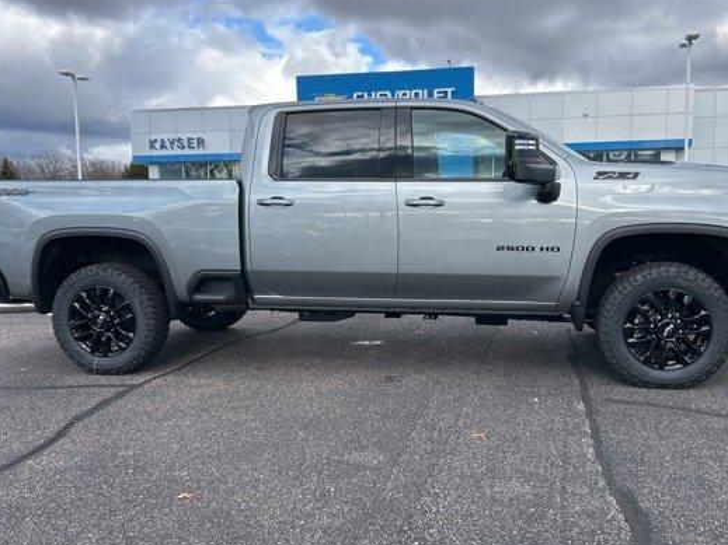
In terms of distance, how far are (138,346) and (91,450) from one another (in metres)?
1.42

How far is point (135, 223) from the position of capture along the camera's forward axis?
477cm

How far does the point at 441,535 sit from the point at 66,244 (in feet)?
12.7

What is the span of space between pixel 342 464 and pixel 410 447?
0.42 meters

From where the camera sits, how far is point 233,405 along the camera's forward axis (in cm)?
428

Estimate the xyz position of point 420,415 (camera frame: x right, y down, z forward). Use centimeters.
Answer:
(36, 92, 399)

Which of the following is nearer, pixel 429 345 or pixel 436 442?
pixel 436 442

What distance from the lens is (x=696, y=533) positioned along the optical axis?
256 centimetres

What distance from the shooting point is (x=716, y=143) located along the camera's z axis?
90.1 ft

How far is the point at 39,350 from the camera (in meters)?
5.99

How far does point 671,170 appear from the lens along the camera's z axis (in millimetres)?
4165

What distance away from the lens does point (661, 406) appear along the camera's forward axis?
3999mm

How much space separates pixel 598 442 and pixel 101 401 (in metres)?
3.28

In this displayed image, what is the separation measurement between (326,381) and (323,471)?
153 centimetres

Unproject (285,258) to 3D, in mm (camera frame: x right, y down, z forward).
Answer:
(-576, -103, 4642)

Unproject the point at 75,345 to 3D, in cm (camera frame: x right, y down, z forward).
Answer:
(-227, 57, 501)

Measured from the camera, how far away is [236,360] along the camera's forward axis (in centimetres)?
545

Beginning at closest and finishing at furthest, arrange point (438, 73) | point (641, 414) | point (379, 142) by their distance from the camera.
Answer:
point (641, 414) < point (379, 142) < point (438, 73)

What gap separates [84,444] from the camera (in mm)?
3662

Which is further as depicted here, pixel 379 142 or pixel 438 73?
pixel 438 73

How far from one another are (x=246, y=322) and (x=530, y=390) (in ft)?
12.1

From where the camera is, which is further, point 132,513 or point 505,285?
point 505,285

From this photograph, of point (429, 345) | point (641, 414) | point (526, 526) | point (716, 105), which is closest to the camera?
point (526, 526)
